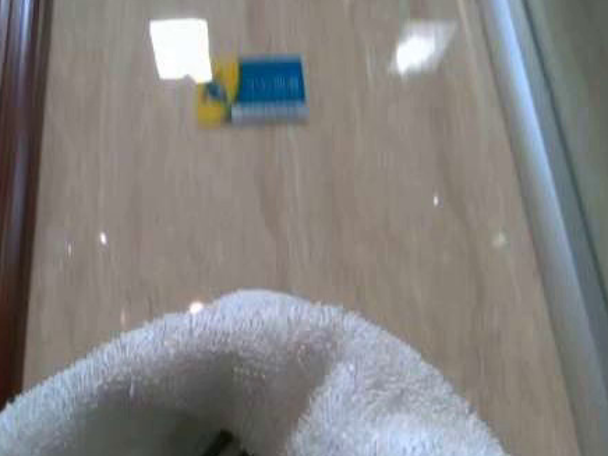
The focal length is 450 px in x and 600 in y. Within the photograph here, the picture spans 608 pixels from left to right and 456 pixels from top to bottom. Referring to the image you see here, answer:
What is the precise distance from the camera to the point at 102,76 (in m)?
0.474

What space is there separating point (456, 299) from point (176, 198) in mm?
286

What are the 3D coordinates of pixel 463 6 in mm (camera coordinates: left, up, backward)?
(-190, 198, -570)

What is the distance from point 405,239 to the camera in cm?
46.6

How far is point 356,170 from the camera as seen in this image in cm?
48.5

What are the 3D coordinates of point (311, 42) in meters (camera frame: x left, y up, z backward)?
(-0.008, 0.157, -0.527)

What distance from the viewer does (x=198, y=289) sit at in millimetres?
421

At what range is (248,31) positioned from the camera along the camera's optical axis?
1.685 feet

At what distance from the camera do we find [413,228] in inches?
18.58

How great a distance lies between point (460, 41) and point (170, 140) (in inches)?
13.59

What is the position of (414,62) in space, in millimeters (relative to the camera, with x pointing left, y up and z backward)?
(-125, 141, -536)

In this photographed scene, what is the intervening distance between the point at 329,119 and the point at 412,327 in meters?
0.187

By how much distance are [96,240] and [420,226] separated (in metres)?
0.321

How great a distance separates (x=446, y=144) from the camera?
1.673ft

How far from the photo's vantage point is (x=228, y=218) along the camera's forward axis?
1.471 ft

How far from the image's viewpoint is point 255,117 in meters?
0.480

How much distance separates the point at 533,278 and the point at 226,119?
334mm

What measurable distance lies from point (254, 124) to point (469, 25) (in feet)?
0.908

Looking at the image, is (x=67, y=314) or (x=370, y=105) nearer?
(x=67, y=314)
